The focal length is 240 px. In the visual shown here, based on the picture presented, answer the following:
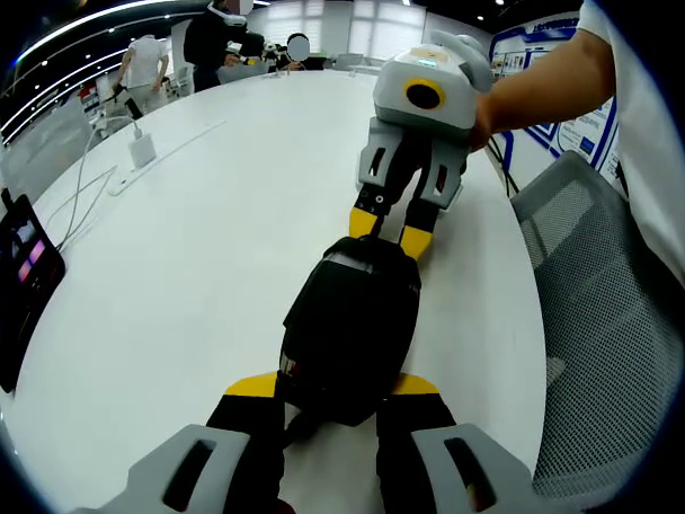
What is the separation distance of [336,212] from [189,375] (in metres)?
0.196

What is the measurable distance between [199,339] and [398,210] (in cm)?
22.7

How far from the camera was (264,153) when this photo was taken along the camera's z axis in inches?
12.46

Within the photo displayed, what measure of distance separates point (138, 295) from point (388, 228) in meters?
0.246

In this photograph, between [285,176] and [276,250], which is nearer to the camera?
[276,250]

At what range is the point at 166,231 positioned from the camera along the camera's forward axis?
0.650 ft

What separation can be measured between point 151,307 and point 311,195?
195mm

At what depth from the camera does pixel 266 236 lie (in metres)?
0.207

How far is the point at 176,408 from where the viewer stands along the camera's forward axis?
0.102 meters

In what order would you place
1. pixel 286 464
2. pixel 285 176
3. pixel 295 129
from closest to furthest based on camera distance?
pixel 286 464
pixel 285 176
pixel 295 129

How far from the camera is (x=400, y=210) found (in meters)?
0.256

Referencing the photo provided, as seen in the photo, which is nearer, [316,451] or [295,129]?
[316,451]

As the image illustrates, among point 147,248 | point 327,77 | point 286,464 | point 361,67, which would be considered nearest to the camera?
point 286,464

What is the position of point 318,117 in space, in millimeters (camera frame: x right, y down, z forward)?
(-51, -303, 453)

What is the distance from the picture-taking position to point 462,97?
11.3 centimetres

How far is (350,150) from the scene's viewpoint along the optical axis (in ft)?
1.128

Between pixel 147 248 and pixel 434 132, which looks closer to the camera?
pixel 434 132

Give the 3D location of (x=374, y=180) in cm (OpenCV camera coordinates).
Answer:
(2.5, -5.8, 17.5)

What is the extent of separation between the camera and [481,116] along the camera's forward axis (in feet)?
0.551

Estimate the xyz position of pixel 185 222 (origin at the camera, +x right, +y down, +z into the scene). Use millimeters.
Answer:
(-165, -37, 209)

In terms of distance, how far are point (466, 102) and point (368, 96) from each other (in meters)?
0.748

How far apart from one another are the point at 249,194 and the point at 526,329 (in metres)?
0.322

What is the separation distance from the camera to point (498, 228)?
0.862 ft
